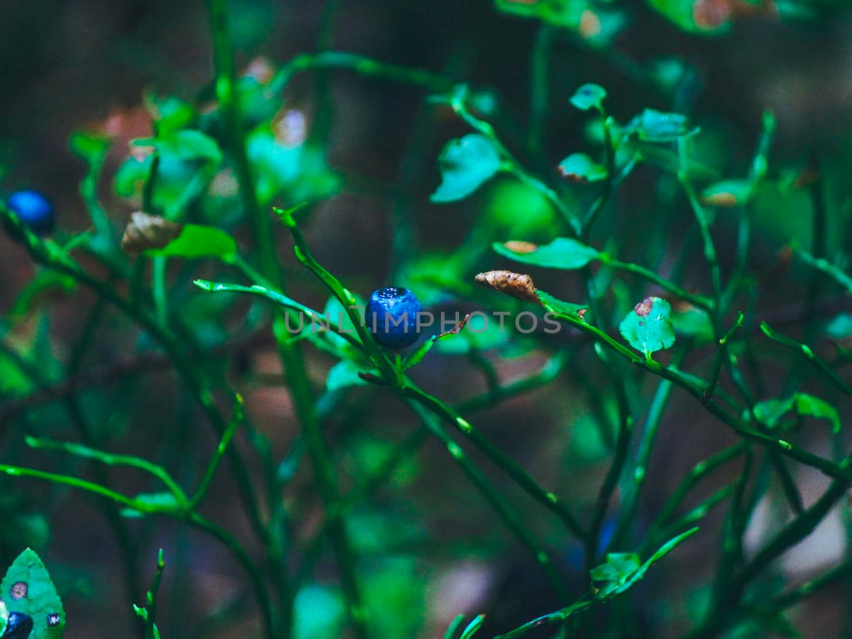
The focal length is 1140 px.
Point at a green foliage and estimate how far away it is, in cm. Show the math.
Location: (552, 254)
Opposite edges: (494, 249), (599, 255)
Size in pixels = √((599 - 494)² + (255 - 249)²) = 105 px
True size ≈ 1.4 cm
Distance = focal length × true size / size in pixels = 1140 × 1.4 / 105 = 15.2 cm
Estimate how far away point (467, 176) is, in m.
0.163
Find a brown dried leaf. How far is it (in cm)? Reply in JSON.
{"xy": [510, 284], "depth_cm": 12.7}
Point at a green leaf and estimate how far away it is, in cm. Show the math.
Location: (629, 568)
Opposite edges: (598, 586), (698, 529)
Size in pixels = √((698 - 598)² + (586 - 529)²) = 115 px
True size ≈ 1.4 cm
Distance = focal length × true size / size in pixels = 1140 × 1.4 / 115 = 13.9 cm
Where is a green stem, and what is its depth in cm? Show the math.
Location: (710, 404)
Opposite edges: (546, 306), (848, 479)
Size in pixels = √((848 - 546)² + (479 - 306)²) = 348 px
True size ≈ 4.0 cm
Distance = focal length × true size / size in pixels = 1140 × 4.0 / 348 = 13.1 cm
